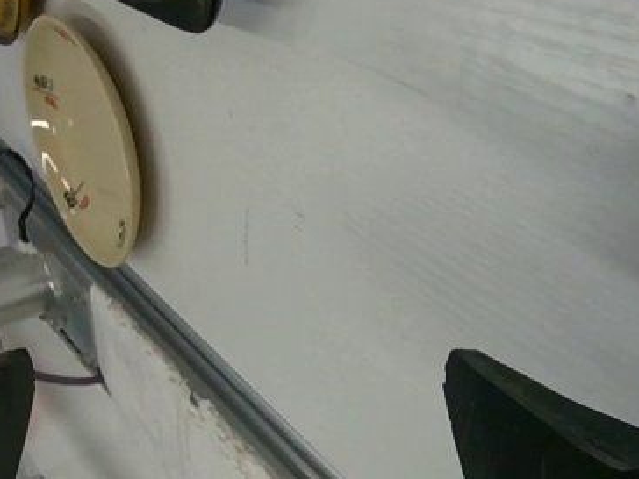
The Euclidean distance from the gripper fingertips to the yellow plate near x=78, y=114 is 12.2 in.
